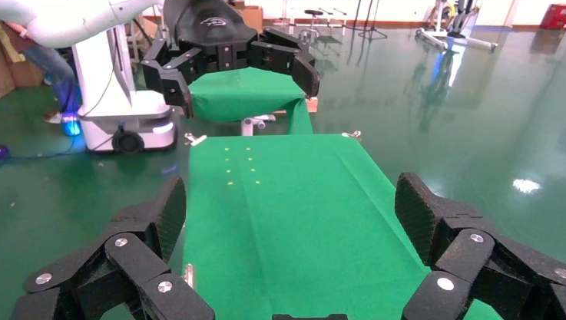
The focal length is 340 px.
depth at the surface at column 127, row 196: 159.7 cm
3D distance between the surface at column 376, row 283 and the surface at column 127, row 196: 133.9 cm
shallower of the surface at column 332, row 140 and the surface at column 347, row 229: the surface at column 347, row 229
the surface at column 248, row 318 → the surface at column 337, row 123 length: 199.9 cm
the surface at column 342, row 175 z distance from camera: 94.9 cm
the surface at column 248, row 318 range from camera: 57.1 cm
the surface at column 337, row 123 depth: 244.4 cm
